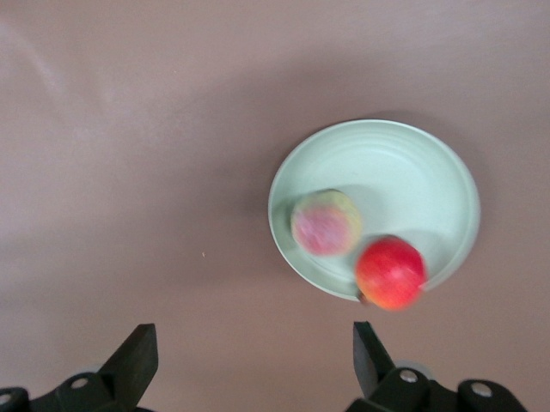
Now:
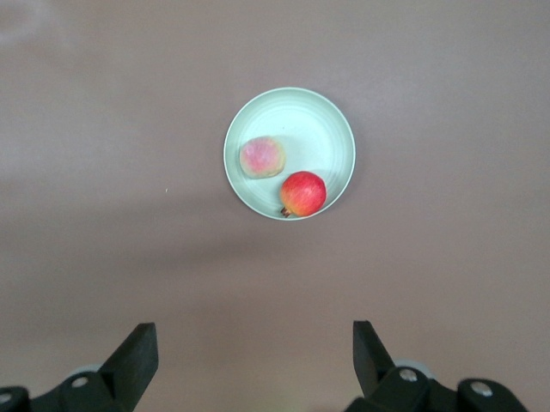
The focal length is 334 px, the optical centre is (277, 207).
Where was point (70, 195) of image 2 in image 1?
[98, 257]
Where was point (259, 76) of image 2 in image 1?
[314, 97]
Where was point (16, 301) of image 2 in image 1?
[76, 352]
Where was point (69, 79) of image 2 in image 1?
[61, 124]
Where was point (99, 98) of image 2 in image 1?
[101, 145]
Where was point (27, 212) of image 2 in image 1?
[61, 273]
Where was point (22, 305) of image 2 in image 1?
[82, 356]
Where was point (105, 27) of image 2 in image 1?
[85, 48]
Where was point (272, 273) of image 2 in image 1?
[348, 348]
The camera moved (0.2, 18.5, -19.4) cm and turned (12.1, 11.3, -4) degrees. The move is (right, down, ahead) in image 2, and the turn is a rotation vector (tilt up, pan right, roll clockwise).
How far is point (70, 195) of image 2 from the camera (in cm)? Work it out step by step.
In image 1: (98, 257)
Lens distortion: small
Corrected for the turn = (98, 257) rotated by (-12.1, -11.3, 4) degrees = (-19, 328)
Shift in y = 328 - 195 = 133 px
Pixels from centre = 328 - 207 = 121 px
Depth = (focal length * move down - pixels from centre * move ahead) / shift = (334 * 18.5 - 121 * (-19.4)) / 133 = (6179 - (-2347.4)) / 133 = 8526.4 / 133 = 64.1 cm
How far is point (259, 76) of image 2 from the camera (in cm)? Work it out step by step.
In image 1: (314, 97)
Lens distortion: small
Corrected for the turn = (314, 97) rotated by (-12.1, -11.3, 4) degrees = (252, 172)
Shift in y = 172 - 76 = 96 px
Pixels from centre = 172 - 207 = -35 px
Depth = (focal length * move down - pixels from centre * move ahead) / shift = (334 * 18.5 - (-35) * (-19.4)) / 96 = (6179 - 679) / 96 = 5500 / 96 = 57.3 cm
